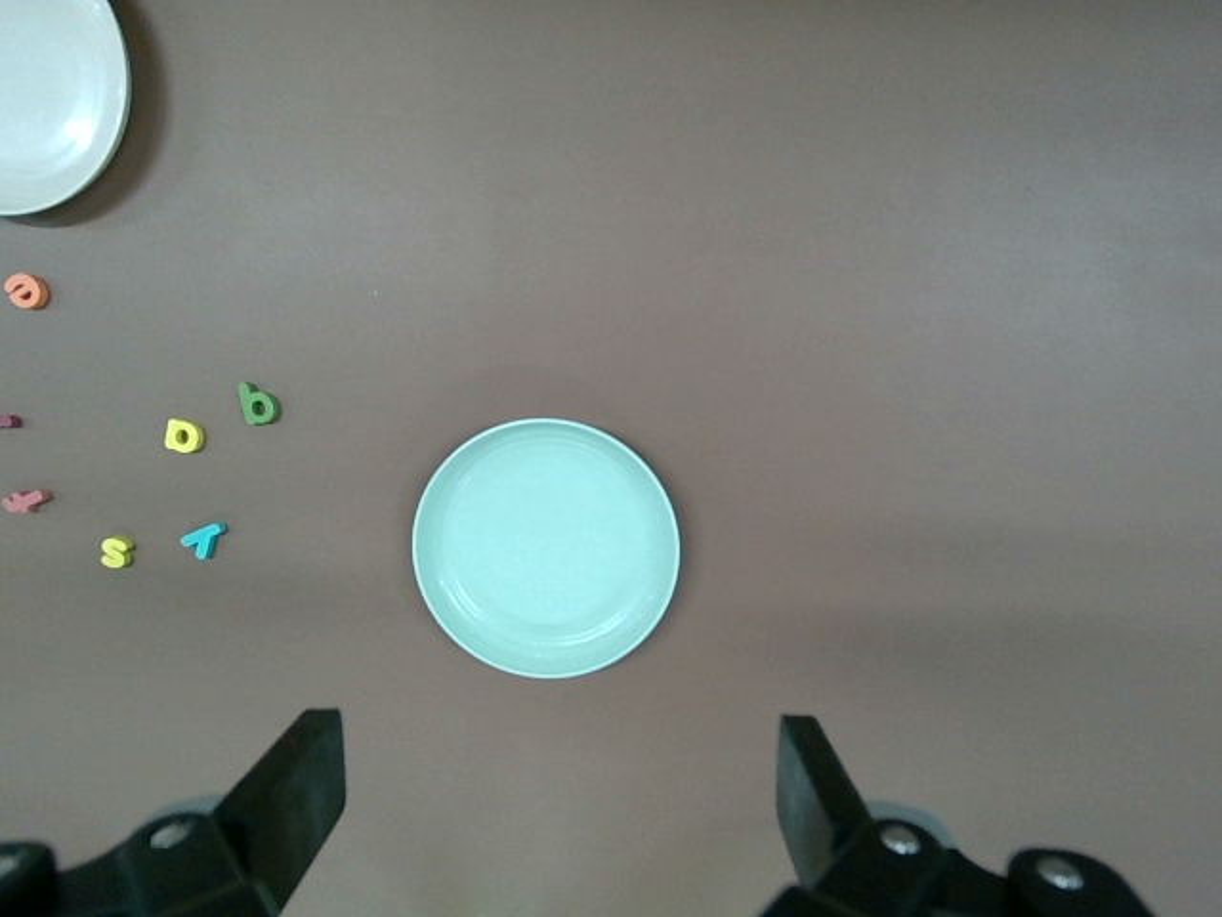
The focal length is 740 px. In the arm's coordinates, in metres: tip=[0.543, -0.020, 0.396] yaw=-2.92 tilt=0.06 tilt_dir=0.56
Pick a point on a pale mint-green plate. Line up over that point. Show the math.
Pale mint-green plate: at (545, 535)
Spot straight below the gripper: (626, 471)
Offset right in the image ≈ -0.062 m
Offset up in the image ≈ -0.052 m
Image right, in the arm's axes = (cos(yaw), sin(yaw)) = (cos(-2.92), sin(-2.92)) = (-0.976, -0.220)
Image up, in the arm's axes = (-sin(yaw), cos(yaw)) = (0.220, -0.976)
Move = offset right × image right + offset up × image up = -0.062 × (-0.976, -0.220) + (-0.052) × (0.220, -0.976) = (0.049, 0.064) m
New position = tip + move = (0.543, -0.020) + (0.049, 0.064) = (0.592, 0.044) m
Distance to move = √(0.049² + 0.064²) = 0.081 m
Already lined up (within 0.02 m)? 0.081 ≥ 0.02, so no
